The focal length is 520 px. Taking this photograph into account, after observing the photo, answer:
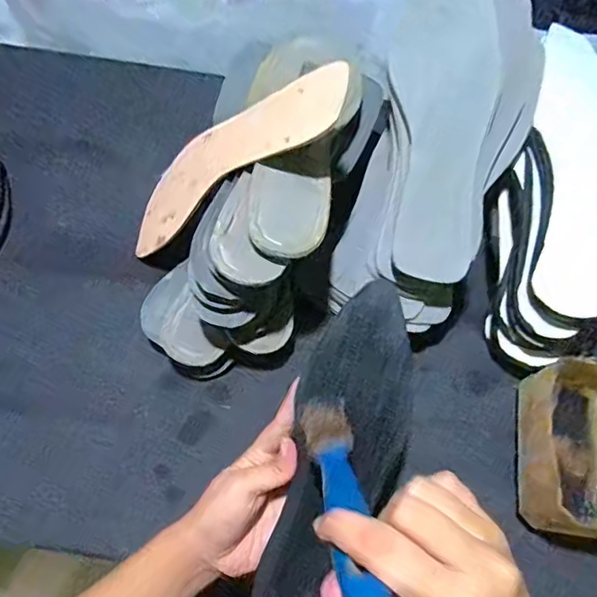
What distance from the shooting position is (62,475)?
40.0 centimetres

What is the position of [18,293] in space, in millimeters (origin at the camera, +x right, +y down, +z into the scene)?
(-253, -1, 466)

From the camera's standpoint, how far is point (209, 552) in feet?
1.093

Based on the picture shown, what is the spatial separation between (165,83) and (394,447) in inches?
16.48

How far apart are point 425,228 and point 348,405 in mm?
154

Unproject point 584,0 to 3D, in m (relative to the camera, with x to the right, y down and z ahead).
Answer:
(0.320, -0.327, 0.659)

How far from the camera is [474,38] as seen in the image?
0.443m

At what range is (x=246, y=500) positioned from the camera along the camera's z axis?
1.096ft

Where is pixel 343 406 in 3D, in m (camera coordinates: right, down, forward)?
(0.028, 0.073, 0.337)

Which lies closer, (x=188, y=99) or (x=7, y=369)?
(x=7, y=369)

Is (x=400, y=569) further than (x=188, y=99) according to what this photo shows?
No

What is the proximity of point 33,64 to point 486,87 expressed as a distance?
0.419 meters

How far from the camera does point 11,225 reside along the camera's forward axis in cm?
49.0

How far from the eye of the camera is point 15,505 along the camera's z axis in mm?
386

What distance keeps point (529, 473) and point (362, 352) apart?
0.558ft

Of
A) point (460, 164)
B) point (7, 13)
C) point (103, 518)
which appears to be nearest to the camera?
point (103, 518)

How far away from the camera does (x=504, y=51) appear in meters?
0.449

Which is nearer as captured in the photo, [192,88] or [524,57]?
[524,57]

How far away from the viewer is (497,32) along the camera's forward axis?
445 millimetres

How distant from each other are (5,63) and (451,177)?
0.436 m

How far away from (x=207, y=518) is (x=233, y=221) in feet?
0.661

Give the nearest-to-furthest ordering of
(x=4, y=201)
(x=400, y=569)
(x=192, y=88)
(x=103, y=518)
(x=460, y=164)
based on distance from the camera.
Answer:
1. (x=400, y=569)
2. (x=103, y=518)
3. (x=460, y=164)
4. (x=4, y=201)
5. (x=192, y=88)

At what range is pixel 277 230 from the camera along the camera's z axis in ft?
1.175
